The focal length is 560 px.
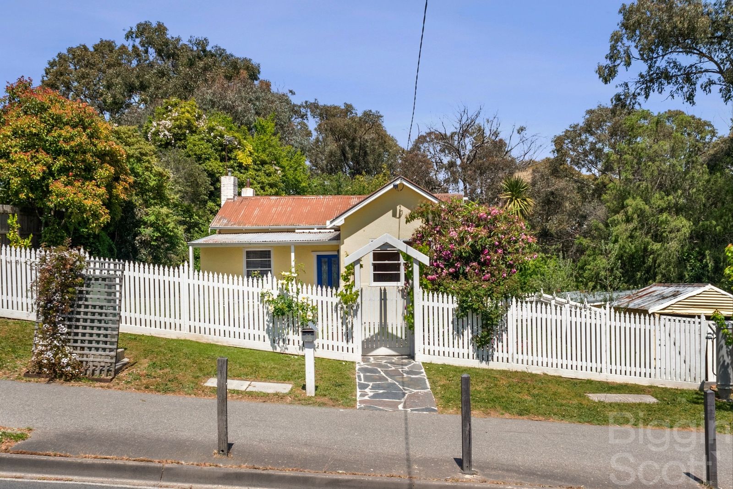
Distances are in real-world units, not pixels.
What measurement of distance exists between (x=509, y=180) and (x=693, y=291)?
10.3 meters

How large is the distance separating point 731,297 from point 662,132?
14.0 meters

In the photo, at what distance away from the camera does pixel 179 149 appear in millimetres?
31688

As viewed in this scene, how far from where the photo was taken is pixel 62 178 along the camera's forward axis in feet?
46.9

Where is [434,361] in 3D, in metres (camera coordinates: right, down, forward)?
(1.48, 2.54, 12.23)

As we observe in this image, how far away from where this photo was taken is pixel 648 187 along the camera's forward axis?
22500mm

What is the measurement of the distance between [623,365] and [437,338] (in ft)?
12.8

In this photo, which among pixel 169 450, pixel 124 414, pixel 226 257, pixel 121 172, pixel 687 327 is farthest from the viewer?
pixel 226 257

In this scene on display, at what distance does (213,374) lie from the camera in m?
10.2

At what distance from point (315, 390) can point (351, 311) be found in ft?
8.71

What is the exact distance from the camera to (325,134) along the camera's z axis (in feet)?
163

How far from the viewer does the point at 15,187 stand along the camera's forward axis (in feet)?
45.4

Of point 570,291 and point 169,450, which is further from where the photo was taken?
point 570,291

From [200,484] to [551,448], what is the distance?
14.8 feet

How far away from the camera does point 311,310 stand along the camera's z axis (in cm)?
1212

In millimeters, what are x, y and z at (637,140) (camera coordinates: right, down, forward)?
(11723, -4519, 24312)

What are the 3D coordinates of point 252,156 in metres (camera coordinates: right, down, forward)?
(-6.83, -5.29, 33.59)

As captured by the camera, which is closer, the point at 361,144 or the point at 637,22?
the point at 637,22

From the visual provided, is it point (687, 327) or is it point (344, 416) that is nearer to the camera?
point (344, 416)

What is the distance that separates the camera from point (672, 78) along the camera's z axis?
69.3 feet

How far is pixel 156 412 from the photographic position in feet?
26.4

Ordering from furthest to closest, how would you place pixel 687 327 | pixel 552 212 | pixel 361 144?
pixel 361 144
pixel 552 212
pixel 687 327

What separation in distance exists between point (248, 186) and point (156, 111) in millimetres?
12201
